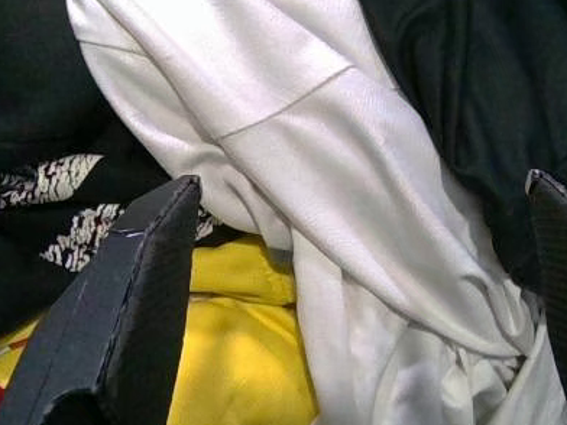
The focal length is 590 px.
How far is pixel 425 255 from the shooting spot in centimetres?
22.9

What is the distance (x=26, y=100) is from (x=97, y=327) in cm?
15.9

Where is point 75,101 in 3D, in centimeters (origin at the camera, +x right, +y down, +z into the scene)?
(-7.4, -3.9, 21.0)

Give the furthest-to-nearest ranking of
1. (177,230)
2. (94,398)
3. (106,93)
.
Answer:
(106,93), (177,230), (94,398)

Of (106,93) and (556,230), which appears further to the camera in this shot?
(106,93)

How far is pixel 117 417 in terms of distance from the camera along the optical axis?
7.2 cm

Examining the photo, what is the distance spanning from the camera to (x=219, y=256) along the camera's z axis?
0.247m

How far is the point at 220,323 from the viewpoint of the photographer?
244 millimetres

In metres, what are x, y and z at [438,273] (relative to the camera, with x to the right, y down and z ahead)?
(0.061, 0.024, 0.232)

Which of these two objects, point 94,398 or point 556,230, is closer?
point 94,398

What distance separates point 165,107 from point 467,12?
121mm

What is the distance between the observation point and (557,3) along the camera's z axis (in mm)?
238

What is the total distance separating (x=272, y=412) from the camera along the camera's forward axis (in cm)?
23.9

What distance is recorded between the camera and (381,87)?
222mm

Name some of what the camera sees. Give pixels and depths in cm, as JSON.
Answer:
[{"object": "white garment", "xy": [320, 151], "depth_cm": 22.1}]

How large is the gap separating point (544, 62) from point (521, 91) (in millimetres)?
20

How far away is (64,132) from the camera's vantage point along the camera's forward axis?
21.2 centimetres
